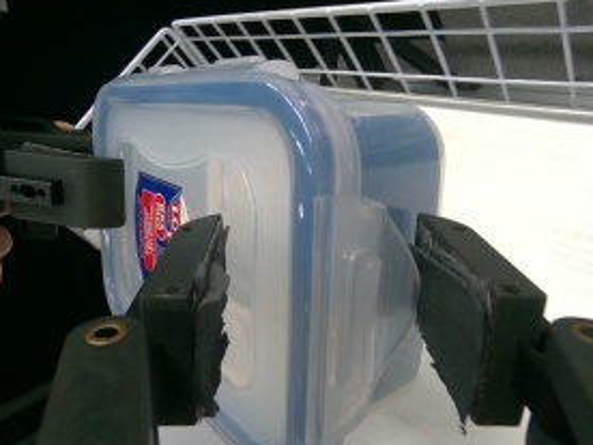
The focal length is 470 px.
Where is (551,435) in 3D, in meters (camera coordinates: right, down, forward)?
(0.036, 0.030, 0.067)

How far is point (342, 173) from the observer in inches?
3.25

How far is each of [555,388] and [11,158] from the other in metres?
0.16

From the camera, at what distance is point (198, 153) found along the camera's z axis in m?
0.12

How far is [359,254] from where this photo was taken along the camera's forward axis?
0.09 metres

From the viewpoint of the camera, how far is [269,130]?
0.09m

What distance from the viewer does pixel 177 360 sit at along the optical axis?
0.07m

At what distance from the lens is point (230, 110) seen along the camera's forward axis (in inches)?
3.94

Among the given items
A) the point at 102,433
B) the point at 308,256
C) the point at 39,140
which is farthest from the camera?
the point at 39,140

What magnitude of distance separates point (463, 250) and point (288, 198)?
33mm

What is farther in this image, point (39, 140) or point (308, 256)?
point (39, 140)

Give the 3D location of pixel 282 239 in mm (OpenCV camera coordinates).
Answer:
(-3, 3, 88)

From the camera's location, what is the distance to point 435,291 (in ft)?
0.30

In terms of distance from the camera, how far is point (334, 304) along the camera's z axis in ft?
0.29

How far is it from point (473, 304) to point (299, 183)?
35 millimetres

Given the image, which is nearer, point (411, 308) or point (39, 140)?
point (411, 308)

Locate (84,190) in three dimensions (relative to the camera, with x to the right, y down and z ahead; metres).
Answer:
(-0.067, -0.010, 0.146)

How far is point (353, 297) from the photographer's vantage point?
8.9 centimetres

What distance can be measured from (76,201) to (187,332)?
98mm

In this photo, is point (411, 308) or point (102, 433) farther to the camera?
point (411, 308)

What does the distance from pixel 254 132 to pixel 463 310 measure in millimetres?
52

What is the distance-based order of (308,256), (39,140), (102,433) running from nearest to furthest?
1. (102,433)
2. (308,256)
3. (39,140)
